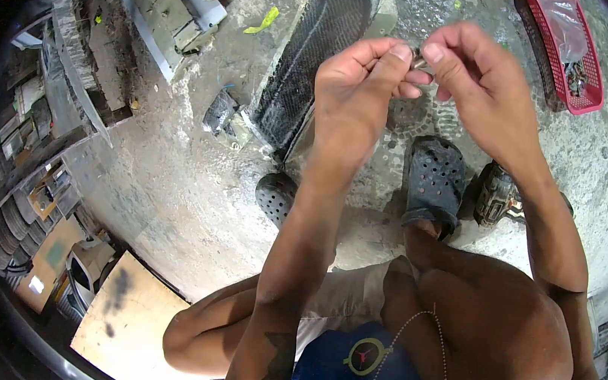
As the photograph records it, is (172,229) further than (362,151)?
Yes

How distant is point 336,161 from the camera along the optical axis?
192 mm

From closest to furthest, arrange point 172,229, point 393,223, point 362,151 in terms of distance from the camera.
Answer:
point 362,151 < point 393,223 < point 172,229

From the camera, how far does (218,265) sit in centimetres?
97.8

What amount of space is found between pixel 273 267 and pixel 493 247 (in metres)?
0.55

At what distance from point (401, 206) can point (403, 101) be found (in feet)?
0.76

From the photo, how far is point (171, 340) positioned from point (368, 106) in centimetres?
46.0

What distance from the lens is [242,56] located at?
1.259 ft

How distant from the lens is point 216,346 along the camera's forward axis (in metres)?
0.31

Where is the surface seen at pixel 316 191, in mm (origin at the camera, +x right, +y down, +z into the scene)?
(12, 1, 216)

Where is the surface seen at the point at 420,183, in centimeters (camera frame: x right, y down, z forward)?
(20.4, -1.5, 36.9)

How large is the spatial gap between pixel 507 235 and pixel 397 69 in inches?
20.56

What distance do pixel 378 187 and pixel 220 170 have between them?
1.331 ft

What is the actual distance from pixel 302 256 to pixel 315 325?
20.8 centimetres

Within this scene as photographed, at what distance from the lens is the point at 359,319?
1.134ft

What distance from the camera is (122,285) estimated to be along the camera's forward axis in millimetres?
1304

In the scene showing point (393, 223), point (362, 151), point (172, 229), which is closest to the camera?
point (362, 151)

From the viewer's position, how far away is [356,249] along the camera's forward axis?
1.973ft

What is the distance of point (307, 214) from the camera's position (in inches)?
9.26

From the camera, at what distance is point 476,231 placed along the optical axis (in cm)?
42.1

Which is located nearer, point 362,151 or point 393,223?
point 362,151

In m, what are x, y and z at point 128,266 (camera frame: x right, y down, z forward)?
(-1.401, 0.549, 1.353)
